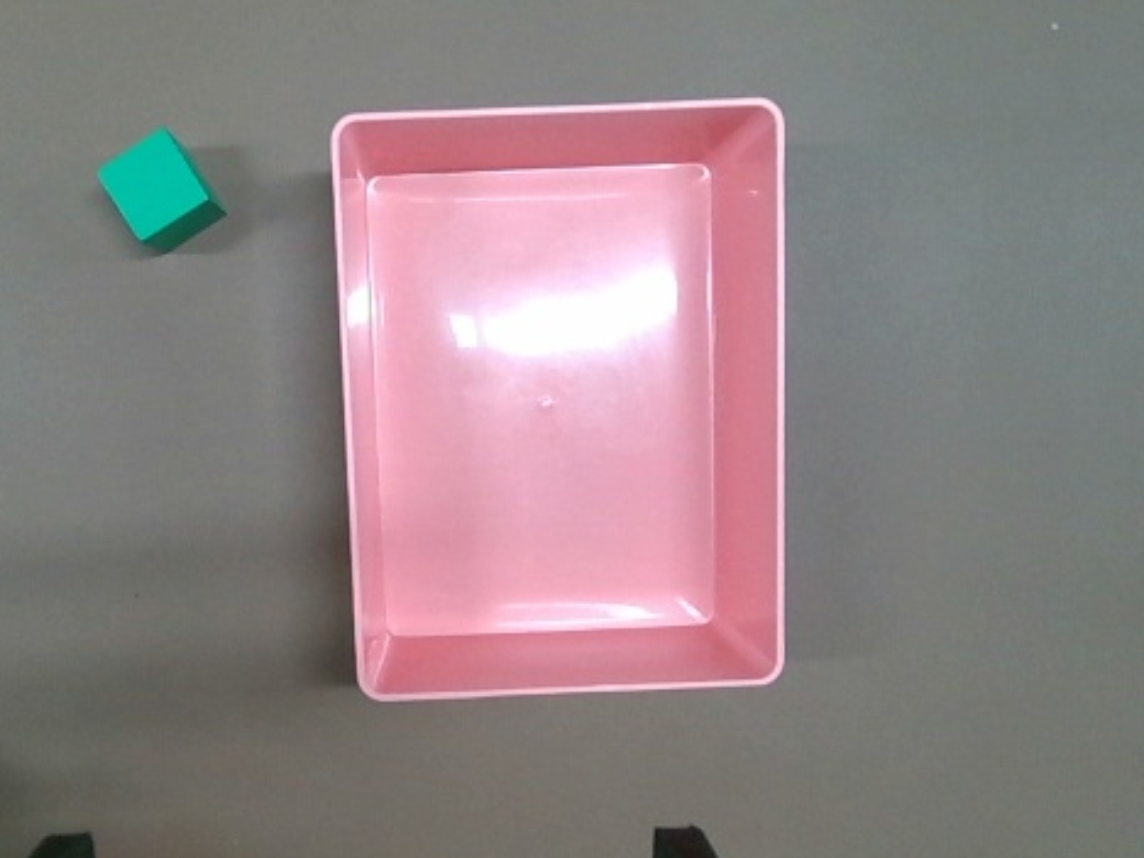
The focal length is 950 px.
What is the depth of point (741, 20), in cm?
58.1
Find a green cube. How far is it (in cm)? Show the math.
Position in the image: (152, 179)
Edges: (125, 216), (196, 168)
Span in the image = √((196 − 125)² + (216 − 168)²) = 86 px
Actual span ≈ 5.1 cm
Distance = focal length × actual span / span in the image = 950 × 5.1 / 86 = 56.3 cm
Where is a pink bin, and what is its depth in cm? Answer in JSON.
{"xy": [565, 275], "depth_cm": 60.2}
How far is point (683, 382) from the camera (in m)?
0.609
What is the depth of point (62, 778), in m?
0.647
